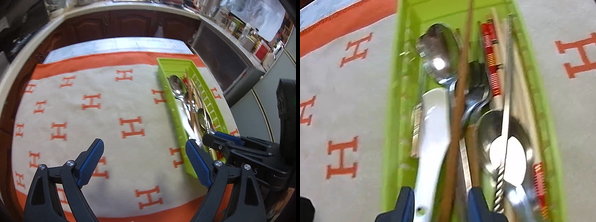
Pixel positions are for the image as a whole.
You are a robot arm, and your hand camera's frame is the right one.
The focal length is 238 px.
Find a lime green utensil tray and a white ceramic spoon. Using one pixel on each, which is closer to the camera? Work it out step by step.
Lime green utensil tray: pixel (409, 27), depth ≈ 22.4 cm
White ceramic spoon: pixel (429, 144), depth ≈ 18.8 cm
Comparison: 18.8 < 22.4
Closer: white ceramic spoon
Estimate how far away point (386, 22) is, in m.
0.28
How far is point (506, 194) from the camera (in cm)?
15.0
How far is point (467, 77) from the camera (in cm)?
19.5
